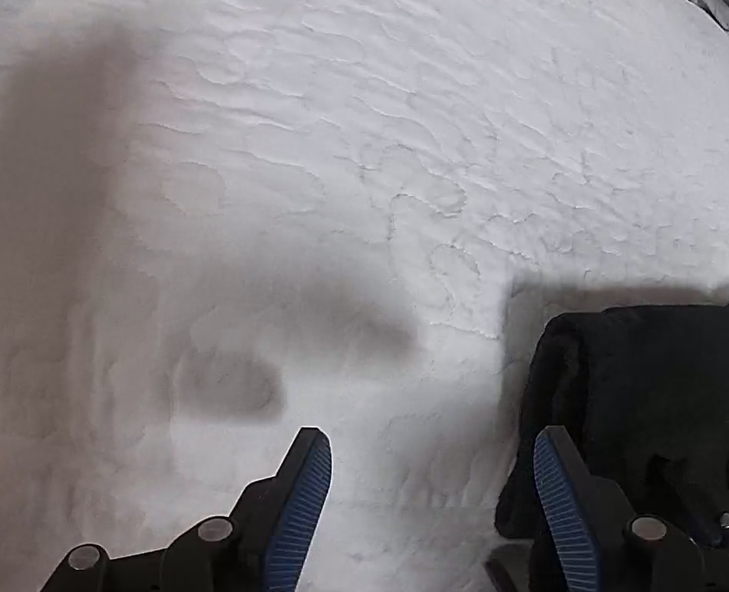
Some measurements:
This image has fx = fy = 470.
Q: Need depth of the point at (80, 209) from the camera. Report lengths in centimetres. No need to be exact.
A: 14 centimetres
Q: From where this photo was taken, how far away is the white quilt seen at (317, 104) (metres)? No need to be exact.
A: 0.17 metres
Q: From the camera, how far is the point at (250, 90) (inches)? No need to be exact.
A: 6 inches
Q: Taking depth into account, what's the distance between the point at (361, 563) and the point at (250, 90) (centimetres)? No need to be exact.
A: 18 centimetres
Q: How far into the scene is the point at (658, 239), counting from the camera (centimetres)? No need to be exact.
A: 22 centimetres
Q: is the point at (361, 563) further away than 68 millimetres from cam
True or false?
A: True
